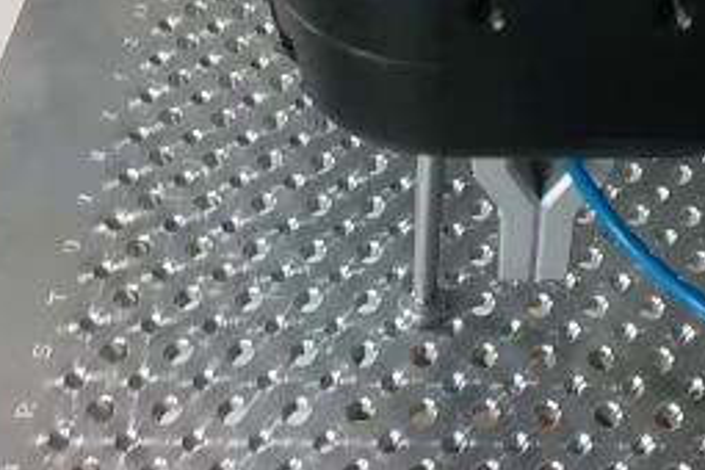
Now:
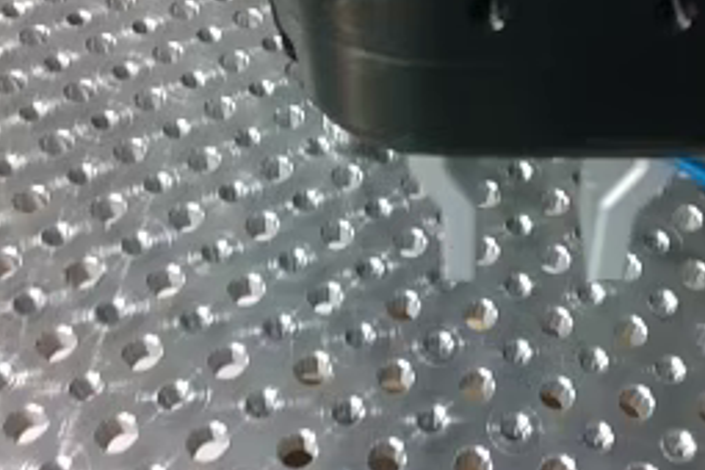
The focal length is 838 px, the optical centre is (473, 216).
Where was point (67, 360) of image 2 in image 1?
out of view
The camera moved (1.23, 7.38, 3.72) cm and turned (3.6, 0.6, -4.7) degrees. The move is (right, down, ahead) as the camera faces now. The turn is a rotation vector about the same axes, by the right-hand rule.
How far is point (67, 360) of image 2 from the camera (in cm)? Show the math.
In image 1: out of view, so can't triangulate
Estimated depth ≈ 19.8 cm
